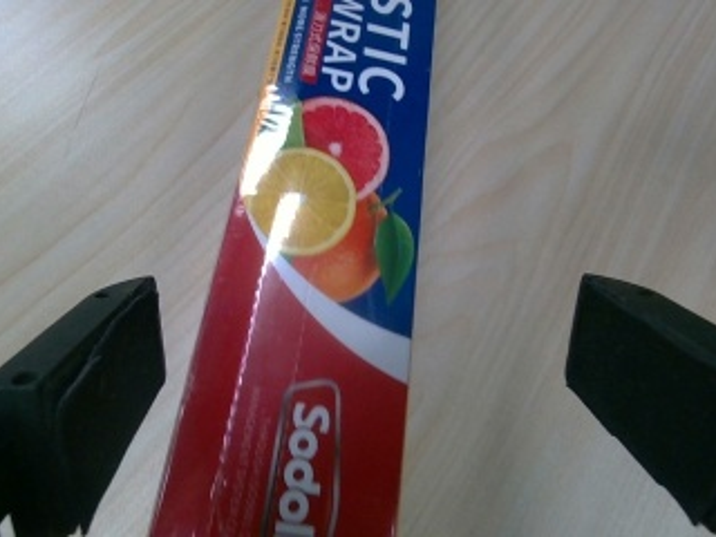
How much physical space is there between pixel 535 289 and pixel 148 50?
0.184 metres

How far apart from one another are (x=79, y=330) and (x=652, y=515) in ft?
0.585

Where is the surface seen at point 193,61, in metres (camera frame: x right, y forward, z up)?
(-0.069, 0.199, 0.087)

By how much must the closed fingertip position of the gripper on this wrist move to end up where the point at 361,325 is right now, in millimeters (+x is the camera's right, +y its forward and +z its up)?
(1, 4, -6)

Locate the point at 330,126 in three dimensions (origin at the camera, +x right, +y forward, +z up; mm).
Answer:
(-8, 137, 40)

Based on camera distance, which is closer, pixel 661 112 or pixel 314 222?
pixel 314 222

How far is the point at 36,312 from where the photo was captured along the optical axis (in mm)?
156

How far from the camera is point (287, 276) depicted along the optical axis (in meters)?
0.120

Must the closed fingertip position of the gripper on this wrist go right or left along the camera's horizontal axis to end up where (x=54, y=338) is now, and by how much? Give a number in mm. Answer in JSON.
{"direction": "left", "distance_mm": 45}

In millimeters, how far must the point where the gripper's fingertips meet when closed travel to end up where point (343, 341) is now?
11

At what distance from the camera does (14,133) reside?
0.177 m

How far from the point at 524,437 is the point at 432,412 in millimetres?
31

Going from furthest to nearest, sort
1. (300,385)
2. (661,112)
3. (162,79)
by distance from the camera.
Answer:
(661,112) > (162,79) > (300,385)

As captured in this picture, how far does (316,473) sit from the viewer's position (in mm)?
106

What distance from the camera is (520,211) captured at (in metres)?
0.195

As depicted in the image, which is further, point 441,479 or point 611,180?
point 611,180

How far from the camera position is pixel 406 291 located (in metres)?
0.123

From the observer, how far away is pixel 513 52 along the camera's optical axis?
22.2cm

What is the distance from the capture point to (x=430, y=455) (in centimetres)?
15.9

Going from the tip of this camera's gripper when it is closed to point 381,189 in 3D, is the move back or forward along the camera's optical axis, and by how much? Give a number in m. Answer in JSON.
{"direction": "forward", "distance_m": 0.018}

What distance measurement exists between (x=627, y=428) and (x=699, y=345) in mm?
21

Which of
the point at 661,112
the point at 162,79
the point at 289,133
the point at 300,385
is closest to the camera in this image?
the point at 300,385

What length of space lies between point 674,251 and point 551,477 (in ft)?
0.335

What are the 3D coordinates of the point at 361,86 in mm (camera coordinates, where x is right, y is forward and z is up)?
(1, 144, 54)

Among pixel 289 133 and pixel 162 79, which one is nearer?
pixel 289 133

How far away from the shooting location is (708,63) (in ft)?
0.774

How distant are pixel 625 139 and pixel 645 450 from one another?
0.169m
